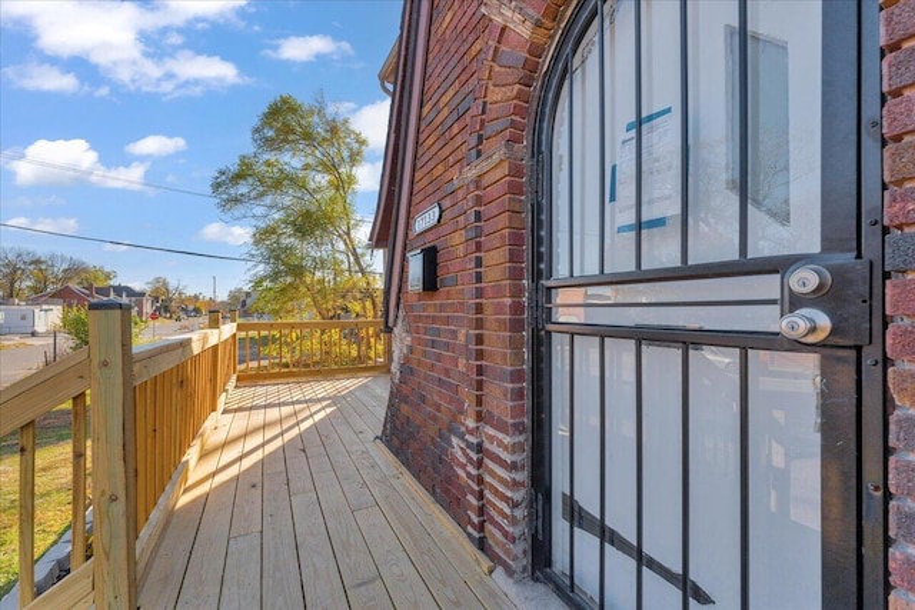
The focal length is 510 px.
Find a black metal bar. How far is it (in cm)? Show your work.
Pixel: (691, 337)
Edges: (545, 326), (845, 349)
Apparent span = √((845 − 545)² + (349 − 326)²) = 301 px
True span ≈ 72.5 cm
Distance = focal length × true span ÷ apparent span = 510 × 72.5 ÷ 301 = 122.8 cm
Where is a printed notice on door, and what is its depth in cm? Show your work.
Pixel: (651, 170)
Edges: (634, 230), (662, 109)
Apparent span = √((662 − 634)² + (230 − 109)²) = 124 px
True span ≈ 32.8 cm
Distance = focal length × true span ÷ apparent span = 510 × 32.8 ÷ 124 = 134.9 cm
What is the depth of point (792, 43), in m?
1.186
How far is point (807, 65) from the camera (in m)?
1.171
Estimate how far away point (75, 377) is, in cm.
141.0
